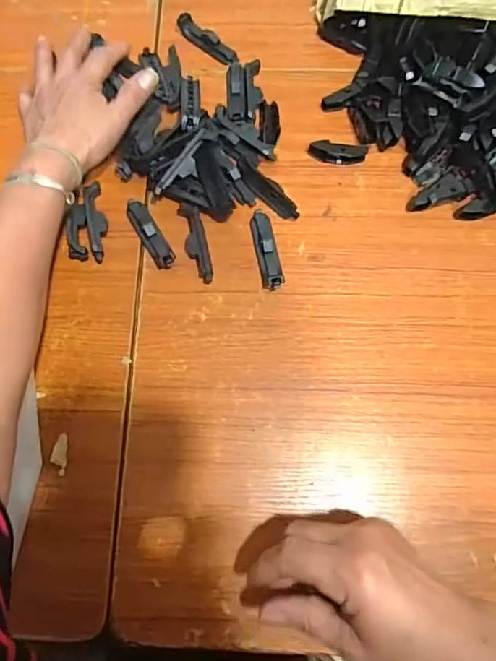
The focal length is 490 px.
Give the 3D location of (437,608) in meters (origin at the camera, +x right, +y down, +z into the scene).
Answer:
(0.107, 0.157, 0.292)

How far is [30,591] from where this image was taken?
352 millimetres

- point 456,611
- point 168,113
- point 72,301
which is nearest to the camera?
point 456,611

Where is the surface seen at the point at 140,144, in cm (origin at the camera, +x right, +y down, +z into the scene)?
(-10.2, -17.7, 45.1)

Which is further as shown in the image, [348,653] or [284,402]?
[284,402]

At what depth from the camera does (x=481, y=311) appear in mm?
424

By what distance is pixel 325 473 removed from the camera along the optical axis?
0.385 metres

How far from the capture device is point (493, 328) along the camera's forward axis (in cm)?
42.0

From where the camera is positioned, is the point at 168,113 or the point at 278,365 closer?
the point at 278,365

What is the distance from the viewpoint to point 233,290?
42.2 centimetres

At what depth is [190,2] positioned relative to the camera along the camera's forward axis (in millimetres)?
507

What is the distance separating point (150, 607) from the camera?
357 mm

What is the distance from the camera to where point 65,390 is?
0.396 m

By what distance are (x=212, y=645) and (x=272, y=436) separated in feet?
0.487

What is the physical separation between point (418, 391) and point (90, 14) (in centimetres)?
50.1

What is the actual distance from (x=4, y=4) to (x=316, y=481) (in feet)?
1.888

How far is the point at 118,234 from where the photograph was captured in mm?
433

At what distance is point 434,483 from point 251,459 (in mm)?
138

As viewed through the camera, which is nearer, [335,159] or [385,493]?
[385,493]

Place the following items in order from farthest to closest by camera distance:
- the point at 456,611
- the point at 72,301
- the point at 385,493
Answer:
the point at 72,301 > the point at 385,493 > the point at 456,611

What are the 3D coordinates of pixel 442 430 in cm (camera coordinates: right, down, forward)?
(15.1, 7.7, 39.7)

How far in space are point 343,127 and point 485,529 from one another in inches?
14.31

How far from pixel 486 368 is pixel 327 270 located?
0.150 meters
